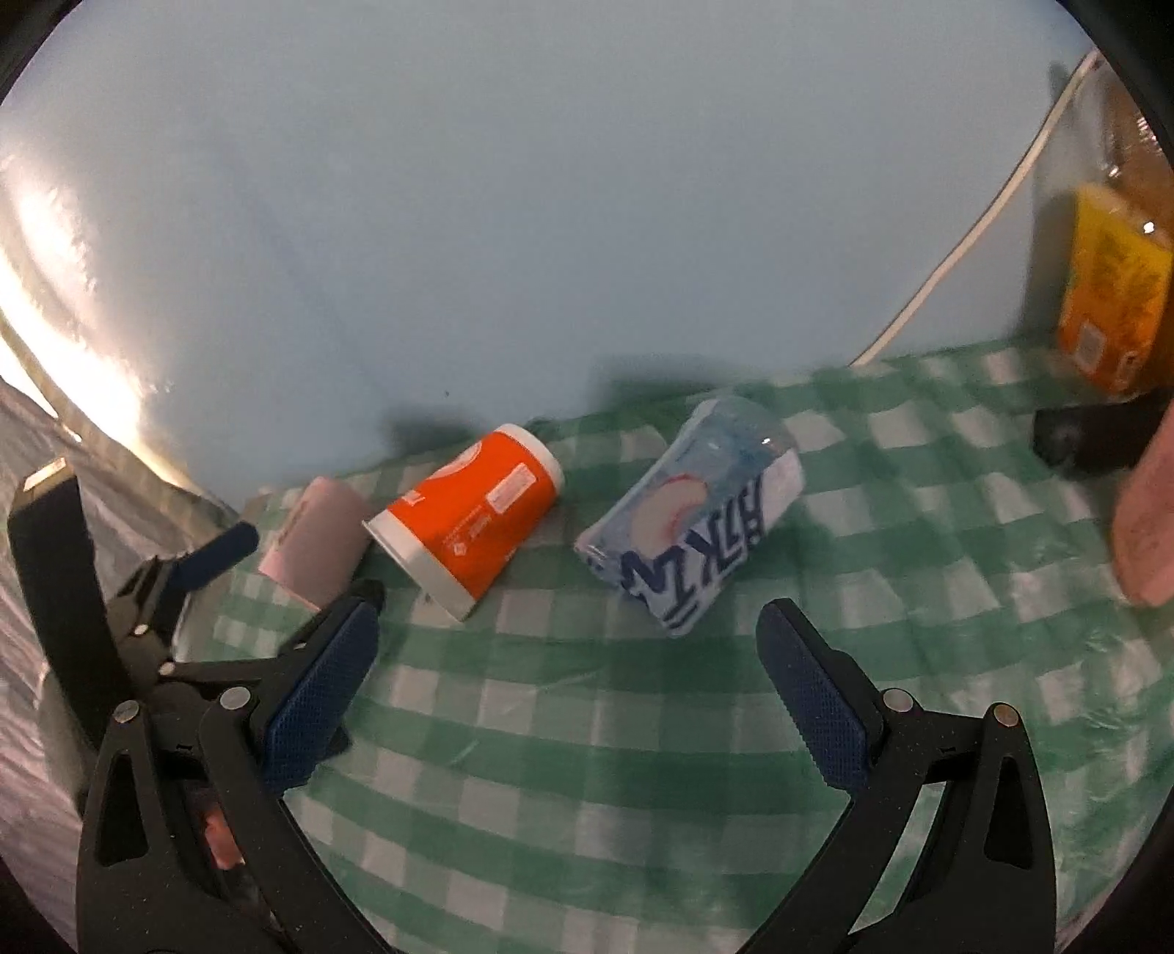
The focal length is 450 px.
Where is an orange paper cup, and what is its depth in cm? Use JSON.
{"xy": [462, 521], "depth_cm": 24.1}
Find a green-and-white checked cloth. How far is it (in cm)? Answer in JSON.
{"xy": [556, 776], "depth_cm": 19.5}
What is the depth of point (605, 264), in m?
0.253
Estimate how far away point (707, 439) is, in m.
0.201
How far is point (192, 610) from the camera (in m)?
0.454
